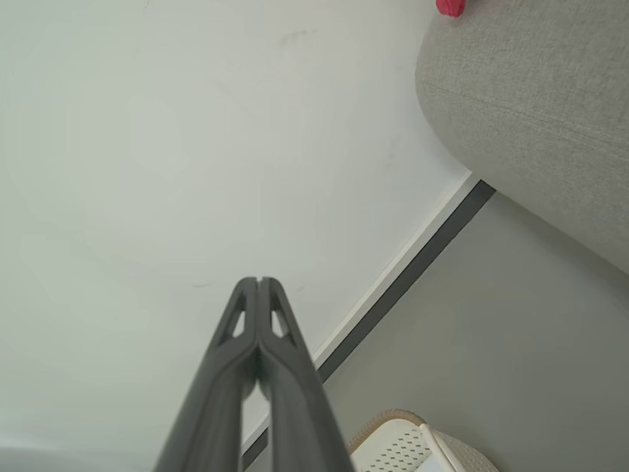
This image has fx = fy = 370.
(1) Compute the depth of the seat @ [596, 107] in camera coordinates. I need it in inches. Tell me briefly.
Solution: From the lens, the seat @ [596, 107] is about 8.8 in away.
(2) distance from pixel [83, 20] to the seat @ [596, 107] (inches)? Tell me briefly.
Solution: The actual distance between pixel [83, 20] and the seat @ [596, 107] is close to 21.0 in.
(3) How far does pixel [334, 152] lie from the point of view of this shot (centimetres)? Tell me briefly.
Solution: Along the camera's viewing axis, pixel [334, 152] is 59.7 cm out.
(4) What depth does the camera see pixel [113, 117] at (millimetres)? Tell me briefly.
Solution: Relative to the camera, pixel [113, 117] sits at a depth of 499 mm.
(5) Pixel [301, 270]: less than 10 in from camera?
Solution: No
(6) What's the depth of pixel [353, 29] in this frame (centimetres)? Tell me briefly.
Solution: The z-distance from the camera to pixel [353, 29] is 52.2 cm.
